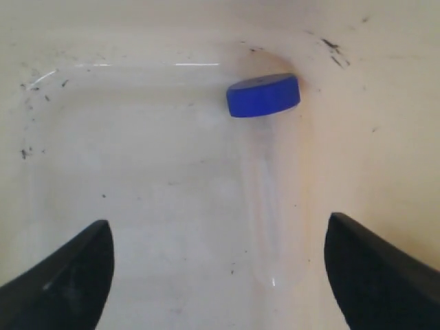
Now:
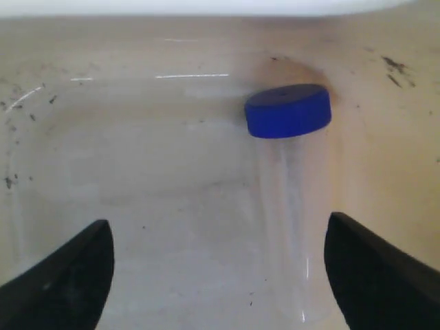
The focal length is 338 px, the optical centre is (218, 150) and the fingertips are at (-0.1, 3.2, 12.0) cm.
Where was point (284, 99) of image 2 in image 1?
[260, 84]
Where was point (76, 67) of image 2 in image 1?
[85, 53]
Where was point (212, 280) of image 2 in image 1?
[198, 250]
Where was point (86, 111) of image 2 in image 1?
[93, 93]
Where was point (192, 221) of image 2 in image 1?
[181, 195]
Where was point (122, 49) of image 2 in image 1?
[125, 37]
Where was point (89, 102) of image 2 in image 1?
[95, 85]
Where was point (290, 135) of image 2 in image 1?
[263, 114]
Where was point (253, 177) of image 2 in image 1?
[234, 155]
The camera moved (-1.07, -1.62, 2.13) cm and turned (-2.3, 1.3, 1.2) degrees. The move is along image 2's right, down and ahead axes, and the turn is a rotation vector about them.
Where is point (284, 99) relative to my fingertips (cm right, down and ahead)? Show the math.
Same point in image 1: (260, 84)
Lens distortion: small
With the camera's turn undone = (260, 84) rotated by (2.3, -1.3, -1.2) degrees = (251, 69)
Disparity in x = 251 - 284 = -33 px
Pixels from centre = 251 - 218 = 33 px
Depth = (focal length · move right - pixels from centre · move ahead) / disparity = (338 · (-1.07) - 33 · 2.13) / (-33) = (-361.66 - 70.29) / (-33) = -431.95 / (-33) = 13.1 cm
Right of the camera = (x - centre x) · depth / focal length = (284 - 218) · 13.1 / 338 = 2.6 cm
Down from the camera = (y - centre y) · depth / focal length = (99 - 150) · 13.1 / 338 = -2.0 cm
From the fingertips = (right, down, depth) - fingertips = (2.6, -2.0, 13.1) - (-0.1, 3.2, 12.0) = (2.7, -5.2, 1.1) cm
Between the fingers? no
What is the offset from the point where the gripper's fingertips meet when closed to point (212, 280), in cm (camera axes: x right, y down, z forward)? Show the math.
Same point in image 1: (198, 250)
Lens distortion: small
With the camera's turn undone = (198, 250) rotated by (2.3, -1.3, -1.2) degrees = (192, 236)
Disparity in y = 236 - 280 = -44 px
Pixels from centre = 236 - 150 = 86 px
Depth = (focal length · move down - pixels from centre · move ahead) / disparity = (338 · (-1.62) - 86 · 2.13) / (-44) = (-547.56 - 183.18) / (-44) = -730.74 / (-44) = 16.6 cm
Right of the camera = (x - centre x) · depth / focal length = (212 - 218) · 16.6 / 338 = -0.3 cm
Down from the camera = (y - centre y) · depth / focal length = (280 - 150) · 16.6 / 338 = 6.4 cm
From the fingertips = (right, down, depth) - fingertips = (-0.3, 6.4, 16.6) - (-0.1, 3.2, 12.0) = (-0.2, 3.2, 4.6) cm
Between the fingers? no
